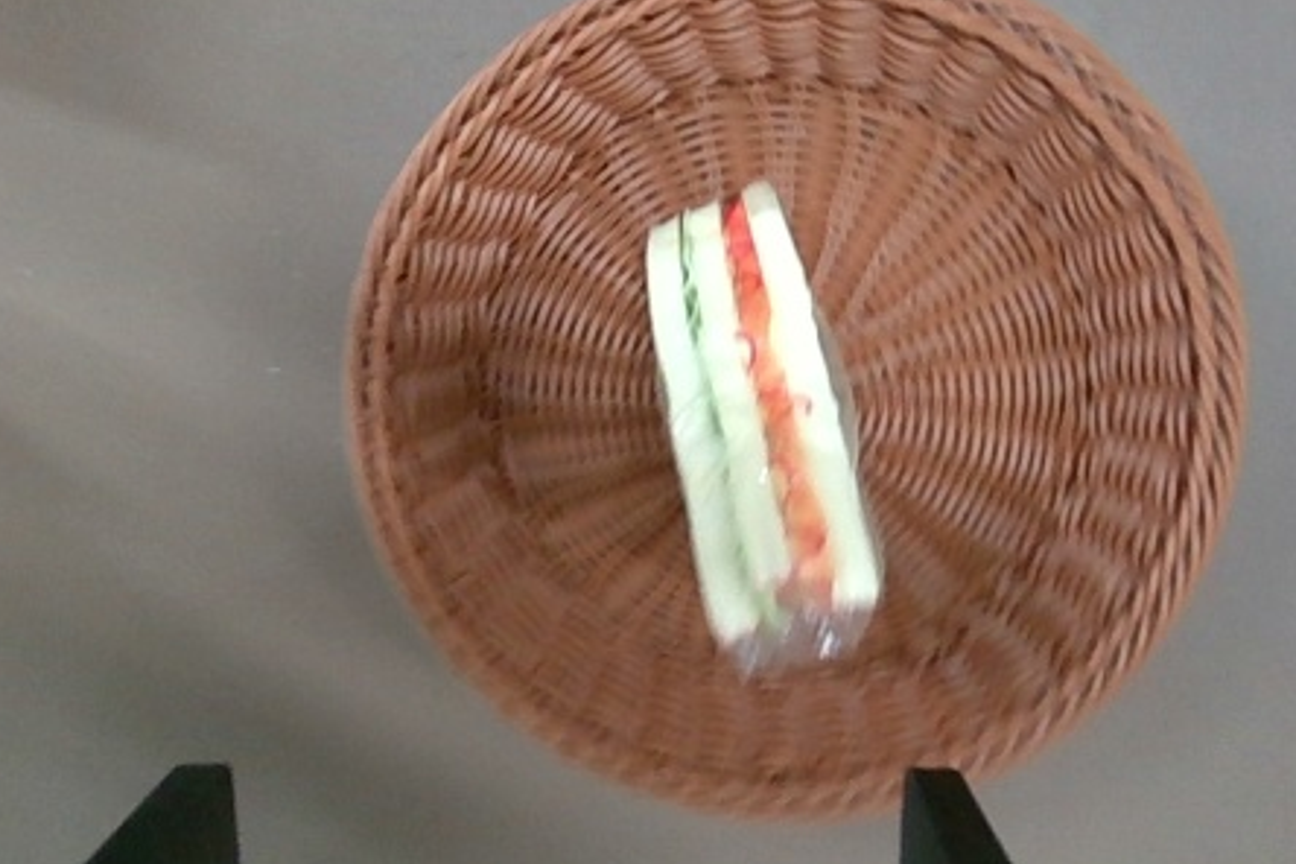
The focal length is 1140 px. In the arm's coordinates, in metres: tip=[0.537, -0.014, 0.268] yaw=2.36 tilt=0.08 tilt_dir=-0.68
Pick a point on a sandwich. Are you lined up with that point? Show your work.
Sandwich: at (760, 427)
Going straight down, the gripper lands at: (685, 433)
Error right in the picture: about 0.028 m
Error up in the picture: about 0.020 m
Picture right, in the arm's axes = (cos(yaw), sin(yaw)) = (cos(2.36), sin(2.36)) = (-0.710, 0.704)
Picture up, in the arm's axes = (-sin(yaw), cos(yaw)) = (-0.704, -0.710)
Move = error right * picture right + error up * picture up = 0.028 * (-0.710, 0.704) + 0.020 * (-0.704, -0.710) = (-0.034, 0.006) m
New position = tip + move = (0.537, -0.014) + (-0.034, 0.006) = (0.503, -0.008) m
Length of the move = sqrt((-0.034)^2 + 0.006^2) = 0.035 m
Lined up (within 0.02 m)? 0.035 >= 0.02, so no
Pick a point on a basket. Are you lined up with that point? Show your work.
Basket: at (1037, 229)
Going straight down, the gripper lands at: (685, 433)
Error right in the picture: about 0.125 m
Error up in the picture: about 0.076 m
Picture right, in the arm's axes = (cos(yaw), sin(yaw)) = (cos(2.36), sin(2.36)) = (-0.710, 0.704)
Picture up, in the arm's axes = (-sin(yaw), cos(yaw)) = (-0.704, -0.710)
Move = error right * picture right + error up * picture up = 0.125 * (-0.710, 0.704) + 0.076 * (-0.704, -0.710) = (-0.142, 0.034) m
New position = tip + move = (0.537, -0.014) + (-0.142, 0.034) = (0.395, 0.020) m
Length of the move = sqrt((-0.142)^2 + 0.034^2) = 0.146 m
Lined up (within 0.02 m)? 0.146 >= 0.02, so no
